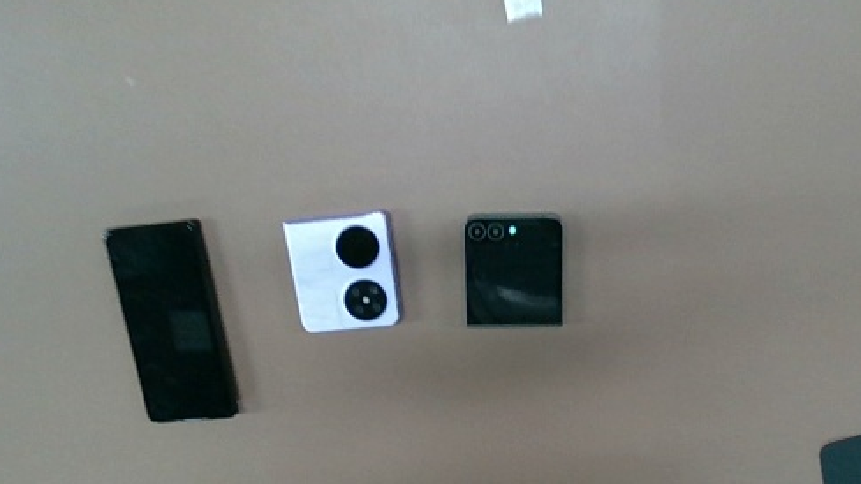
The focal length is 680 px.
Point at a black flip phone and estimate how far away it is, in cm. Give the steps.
Position in the image: (159, 261)
Edges: (151, 225), (195, 417)
Span in the image = sqrt((195 - 151)^2 + (417 - 225)^2) = 197 px
Actual span ≈ 15.4 cm
Depth = focal length * actual span / span in the image = 680 * 15.4 / 197 = 53.2 cm
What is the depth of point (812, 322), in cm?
51.1
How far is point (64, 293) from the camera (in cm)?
52.3
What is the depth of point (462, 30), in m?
0.46
